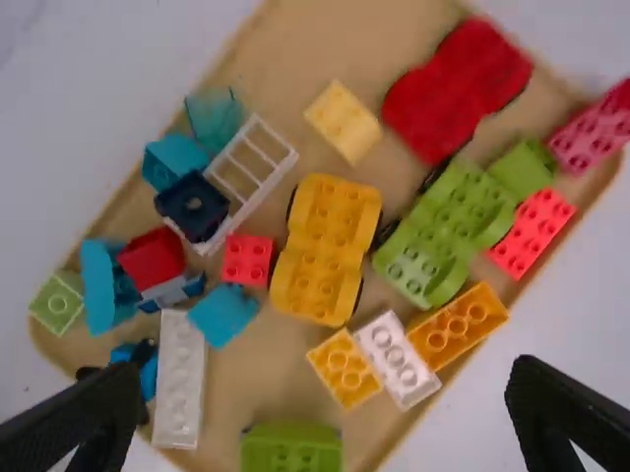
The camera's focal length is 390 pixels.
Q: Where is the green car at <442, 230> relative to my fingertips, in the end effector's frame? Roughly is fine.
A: The fingertips will meet the green car at <442, 230> after a gripper-frame move of 78 mm to the right, 34 mm down and 161 mm forward.
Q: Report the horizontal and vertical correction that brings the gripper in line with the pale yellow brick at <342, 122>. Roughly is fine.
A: Jog 12 mm to the right and 30 mm up.
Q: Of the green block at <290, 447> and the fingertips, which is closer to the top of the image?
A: The fingertips are nearer the top of the image than the green block at <290, 447>.
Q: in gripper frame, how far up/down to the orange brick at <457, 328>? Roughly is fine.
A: The up/down offset of the orange brick at <457, 328> from the tool axis, in gripper coordinates, is 94 mm down.
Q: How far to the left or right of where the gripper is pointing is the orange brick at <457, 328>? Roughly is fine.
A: 89 mm to the right or so.
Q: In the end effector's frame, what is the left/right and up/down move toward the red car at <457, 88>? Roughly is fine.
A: In the gripper's frame, pointing the fingers straight at the red car at <457, 88> calls for a shift of 87 mm to the right and 51 mm up.
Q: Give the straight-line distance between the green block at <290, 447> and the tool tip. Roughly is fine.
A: 169 mm, roughly.
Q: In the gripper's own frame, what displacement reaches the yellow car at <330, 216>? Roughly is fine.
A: Measured from the fingertips in the gripper's frame, the yellow car at <330, 216> lies 4 mm to the right, 26 mm down and 166 mm forward.
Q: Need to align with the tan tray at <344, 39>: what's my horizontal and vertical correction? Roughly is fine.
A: Move 14 mm to the right and 81 mm up to align with the tan tray at <344, 39>.
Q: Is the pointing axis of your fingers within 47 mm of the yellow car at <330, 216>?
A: yes
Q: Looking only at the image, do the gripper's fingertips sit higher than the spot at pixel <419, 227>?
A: No.
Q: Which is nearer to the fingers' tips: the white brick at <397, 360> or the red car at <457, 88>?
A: The nearer one: the white brick.
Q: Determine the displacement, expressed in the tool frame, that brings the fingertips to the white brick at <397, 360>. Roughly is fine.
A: Using the gripper's own axes, the move from the fingertips to the white brick at <397, 360> is 51 mm to the right, 121 mm down and 133 mm forward.
